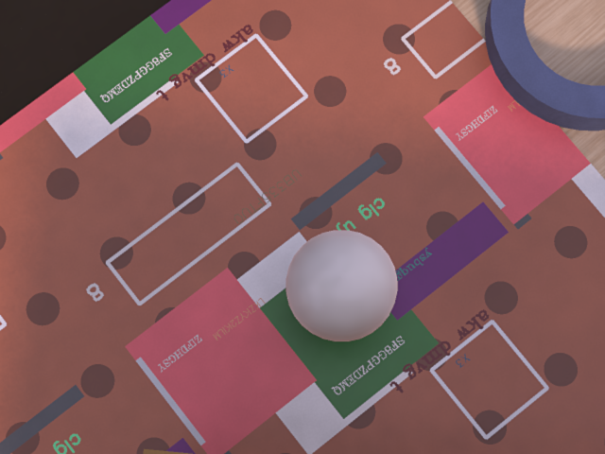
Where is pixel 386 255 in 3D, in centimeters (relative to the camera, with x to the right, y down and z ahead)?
(4.2, 1.4, 71.9)

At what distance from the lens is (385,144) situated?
30.45 inches

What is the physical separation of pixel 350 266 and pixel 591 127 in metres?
0.164

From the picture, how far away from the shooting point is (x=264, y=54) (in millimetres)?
784

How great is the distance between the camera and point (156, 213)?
0.765 m

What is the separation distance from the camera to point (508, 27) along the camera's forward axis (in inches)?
30.01

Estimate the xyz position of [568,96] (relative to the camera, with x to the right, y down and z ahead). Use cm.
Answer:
(14.0, -6.9, 75.4)

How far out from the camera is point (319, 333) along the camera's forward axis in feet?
2.354

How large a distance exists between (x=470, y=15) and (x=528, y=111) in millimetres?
63

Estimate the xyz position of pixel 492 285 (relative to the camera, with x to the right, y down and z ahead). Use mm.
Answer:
(100, 31, 757)

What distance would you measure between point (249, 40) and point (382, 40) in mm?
73

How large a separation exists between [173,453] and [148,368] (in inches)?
7.11

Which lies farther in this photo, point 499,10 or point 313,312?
point 499,10

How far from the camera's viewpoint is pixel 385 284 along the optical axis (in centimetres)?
70.9

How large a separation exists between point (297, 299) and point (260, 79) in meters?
0.137

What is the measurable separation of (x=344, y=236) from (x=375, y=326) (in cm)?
4.8

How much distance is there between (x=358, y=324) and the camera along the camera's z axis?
2.322 feet

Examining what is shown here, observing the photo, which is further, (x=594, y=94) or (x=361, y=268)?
(x=594, y=94)

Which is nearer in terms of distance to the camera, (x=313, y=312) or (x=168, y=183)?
(x=313, y=312)

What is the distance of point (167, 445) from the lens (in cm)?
73.9

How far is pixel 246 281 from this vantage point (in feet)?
2.484
